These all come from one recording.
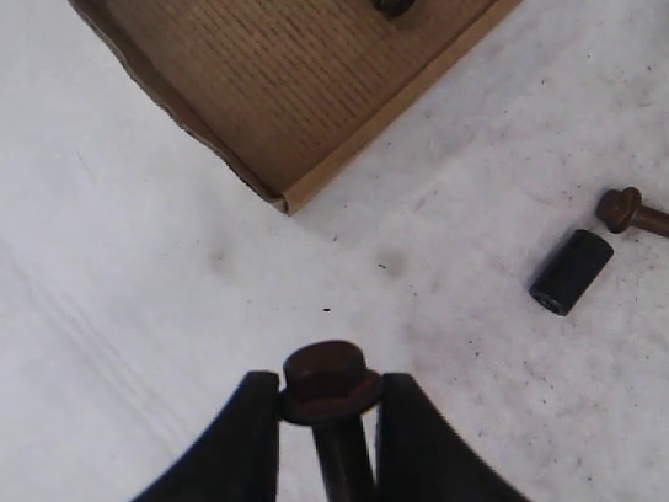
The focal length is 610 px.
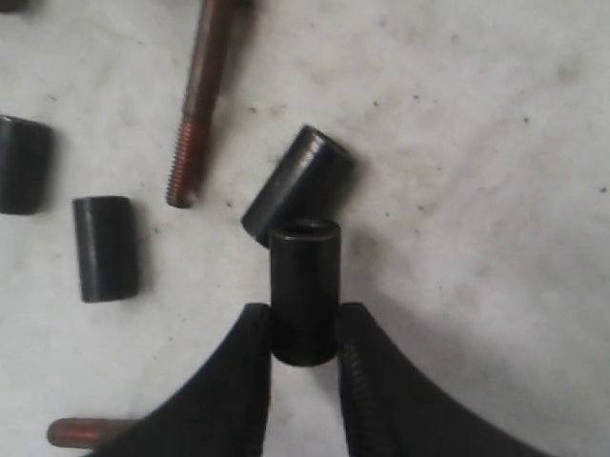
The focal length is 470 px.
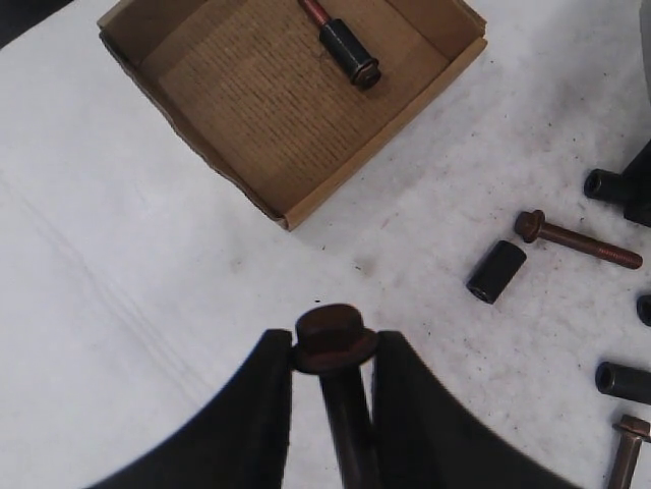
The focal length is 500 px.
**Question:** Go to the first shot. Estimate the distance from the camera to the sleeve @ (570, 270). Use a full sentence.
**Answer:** Looking through the camera, the sleeve @ (570, 270) is about 25.0 cm away.

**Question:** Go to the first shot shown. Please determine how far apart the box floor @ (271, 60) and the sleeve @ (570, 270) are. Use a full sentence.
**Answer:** The Euclidean distance from the box floor @ (271, 60) to the sleeve @ (570, 270) measures 15.4 cm.

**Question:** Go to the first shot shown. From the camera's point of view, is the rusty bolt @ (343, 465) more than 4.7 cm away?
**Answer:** Yep.

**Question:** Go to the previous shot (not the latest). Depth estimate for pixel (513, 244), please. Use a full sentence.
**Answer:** As far as I can tell, pixel (513, 244) is 11.9 cm from the camera.

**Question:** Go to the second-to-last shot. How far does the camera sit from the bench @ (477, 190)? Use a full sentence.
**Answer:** The bench @ (477, 190) lies at roughly 12.2 cm from the camera.

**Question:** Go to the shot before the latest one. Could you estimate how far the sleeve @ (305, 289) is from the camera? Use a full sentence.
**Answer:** Looking through the camera, the sleeve @ (305, 289) is about 10.7 cm away.

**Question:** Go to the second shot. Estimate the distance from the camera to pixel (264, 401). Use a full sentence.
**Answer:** Relative to the camera, pixel (264, 401) sits at a depth of 10.3 cm.

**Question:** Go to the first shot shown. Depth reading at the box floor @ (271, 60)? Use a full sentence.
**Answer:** From the lens, the box floor @ (271, 60) is about 26.6 cm away.

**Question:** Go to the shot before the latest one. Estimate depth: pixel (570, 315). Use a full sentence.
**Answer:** The depth of pixel (570, 315) is 11.5 cm.

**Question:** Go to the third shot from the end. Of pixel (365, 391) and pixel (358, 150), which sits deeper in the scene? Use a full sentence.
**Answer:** Between pixel (365, 391) and pixel (358, 150), the greater distance from the camera belongs to pixel (358, 150).

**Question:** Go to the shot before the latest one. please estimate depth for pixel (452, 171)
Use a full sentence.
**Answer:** From where the picture was taken, pixel (452, 171) is about 12.4 cm away.

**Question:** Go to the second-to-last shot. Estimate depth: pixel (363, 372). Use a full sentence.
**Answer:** Pixel (363, 372) has a depth from the camera of 8.6 cm.

